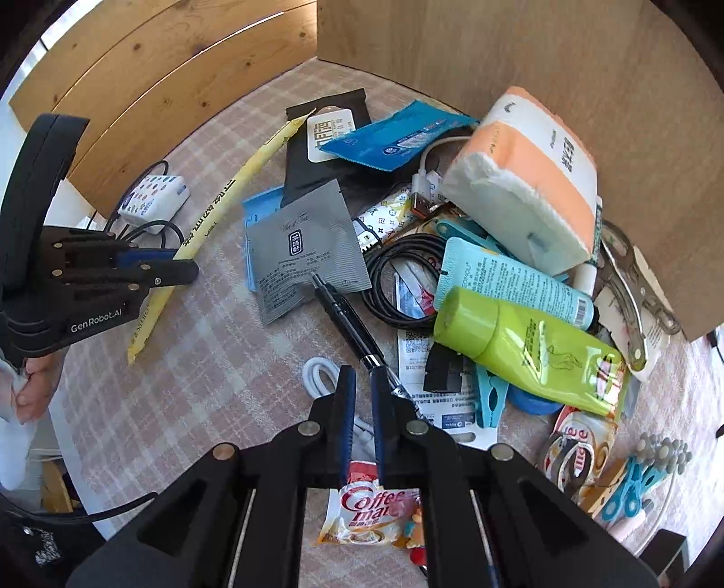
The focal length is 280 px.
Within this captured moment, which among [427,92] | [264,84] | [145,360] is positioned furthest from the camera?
[264,84]

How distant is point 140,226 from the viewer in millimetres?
169

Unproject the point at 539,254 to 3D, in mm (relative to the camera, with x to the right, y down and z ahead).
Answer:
(93, -24, 124)

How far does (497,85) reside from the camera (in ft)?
0.51

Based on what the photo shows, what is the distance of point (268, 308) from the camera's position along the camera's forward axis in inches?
6.20

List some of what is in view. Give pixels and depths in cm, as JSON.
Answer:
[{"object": "blue packet", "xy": [388, 135], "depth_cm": 17.3}, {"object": "orange tissue pack", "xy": [529, 180], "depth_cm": 10.1}, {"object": "grey sachet", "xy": [303, 253], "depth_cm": 15.1}, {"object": "straw packet", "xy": [226, 199], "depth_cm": 17.0}, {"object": "black pouch", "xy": [316, 153], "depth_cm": 18.4}, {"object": "black pen", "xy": [343, 316], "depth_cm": 14.1}]

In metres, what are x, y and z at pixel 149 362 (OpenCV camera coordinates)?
(-0.166, 0.047, 0.166)

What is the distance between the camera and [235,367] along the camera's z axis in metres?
0.16

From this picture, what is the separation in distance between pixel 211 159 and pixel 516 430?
332mm

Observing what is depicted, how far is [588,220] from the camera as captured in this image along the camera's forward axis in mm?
103

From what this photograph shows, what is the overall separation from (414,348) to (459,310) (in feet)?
0.15

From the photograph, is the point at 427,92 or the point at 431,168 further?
the point at 427,92

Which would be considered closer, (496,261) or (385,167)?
(496,261)

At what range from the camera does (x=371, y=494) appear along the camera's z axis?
110 millimetres

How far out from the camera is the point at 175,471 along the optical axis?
139 mm

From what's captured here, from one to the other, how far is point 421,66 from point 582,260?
0.23 metres

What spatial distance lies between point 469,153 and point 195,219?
21.1 centimetres

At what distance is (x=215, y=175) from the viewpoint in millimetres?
213
